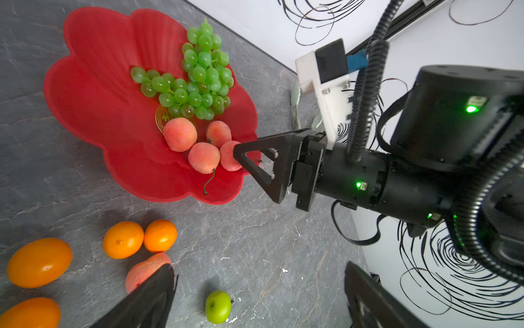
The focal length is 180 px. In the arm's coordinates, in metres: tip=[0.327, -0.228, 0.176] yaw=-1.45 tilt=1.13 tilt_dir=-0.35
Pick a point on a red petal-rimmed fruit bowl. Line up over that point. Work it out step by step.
Red petal-rimmed fruit bowl: pixel (93, 99)
Going straight down, the gripper lands at: (154, 267)
Error right in the picture ≈ -0.101 m
Error up in the picture ≈ 0.145 m
Picture right, in the arm's axes = (cos(yaw), sin(yaw)) = (cos(-1.45), sin(-1.45)) = (0.121, -0.993)
Picture up, in the arm's axes = (-sin(yaw), cos(yaw)) = (0.993, 0.121)
Move = error right * picture right + error up * picture up = -0.101 * (0.121, -0.993) + 0.145 * (0.993, 0.121) = (0.132, 0.118) m
Goal = tip + move = (0.327, -0.228) + (0.132, 0.118) = (0.459, -0.110) m
Distance to move = sqrt(0.132^2 + 0.118^2) = 0.177 m
Lined up to begin with (within 0.02 m)? 0.177 >= 0.02, so no
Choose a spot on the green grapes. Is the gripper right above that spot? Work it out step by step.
Green grapes: pixel (198, 77)
Going straight down, the gripper lands at: (154, 267)
Error right in the picture ≈ -0.015 m, after correcting for the viewing angle (in raw pixels, the point is right of the landing spot)
Error up in the picture ≈ 0.216 m
Picture right, in the arm's axes = (cos(yaw), sin(yaw)) = (cos(-1.45), sin(-1.45)) = (0.121, -0.993)
Picture up, in the arm's axes = (-sin(yaw), cos(yaw)) = (0.993, 0.121)
Move = error right * picture right + error up * picture up = -0.015 * (0.121, -0.993) + 0.216 * (0.993, 0.121) = (0.213, 0.041) m
Goal = tip + move = (0.327, -0.228) + (0.213, 0.041) = (0.540, -0.187) m
Distance to move = sqrt(0.213^2 + 0.041^2) = 0.217 m
Lined up (within 0.02 m)? 0.217 >= 0.02, so no
